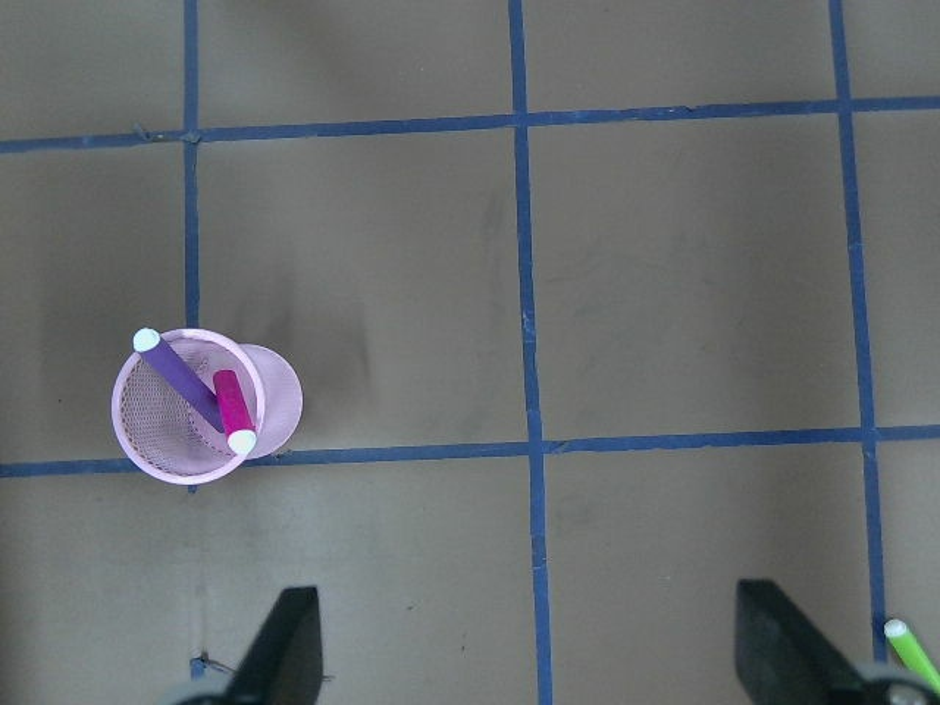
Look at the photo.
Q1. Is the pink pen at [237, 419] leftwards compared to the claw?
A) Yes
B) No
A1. A)

